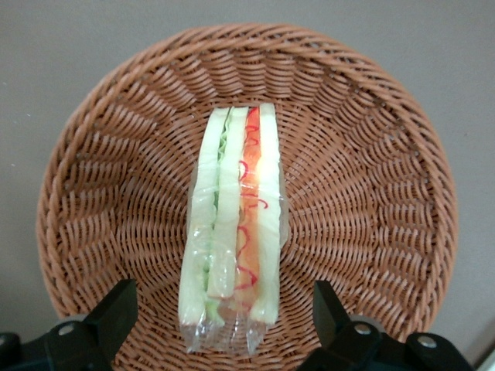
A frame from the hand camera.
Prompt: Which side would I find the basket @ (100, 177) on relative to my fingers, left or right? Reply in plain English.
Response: With the gripper as reference, the basket @ (100, 177) sits to the left.

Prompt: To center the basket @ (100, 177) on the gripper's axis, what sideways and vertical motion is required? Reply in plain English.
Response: In the gripper frame, pointing the fingers straight at the basket @ (100, 177) calls for a shift of 99 mm left and 51 mm up.

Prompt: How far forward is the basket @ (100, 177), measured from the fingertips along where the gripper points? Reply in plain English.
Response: The forward offset of the basket @ (100, 177) from the gripper's fingertips along the gripper's pointing direction is 69 mm.

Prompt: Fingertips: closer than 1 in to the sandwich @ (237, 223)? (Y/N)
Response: N.

